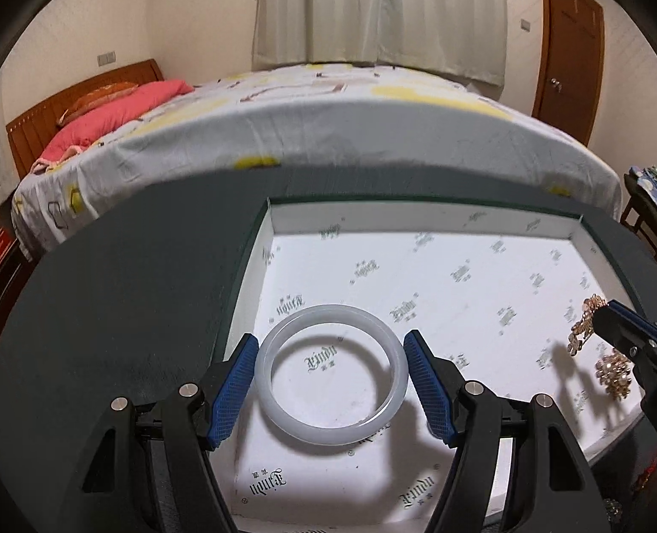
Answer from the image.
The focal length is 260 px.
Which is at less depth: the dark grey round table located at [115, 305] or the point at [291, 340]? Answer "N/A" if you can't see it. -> point at [291, 340]
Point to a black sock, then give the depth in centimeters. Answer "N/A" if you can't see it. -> N/A
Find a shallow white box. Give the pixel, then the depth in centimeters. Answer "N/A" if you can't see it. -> [413, 218], 19.9 centimeters
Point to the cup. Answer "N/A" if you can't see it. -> N/A
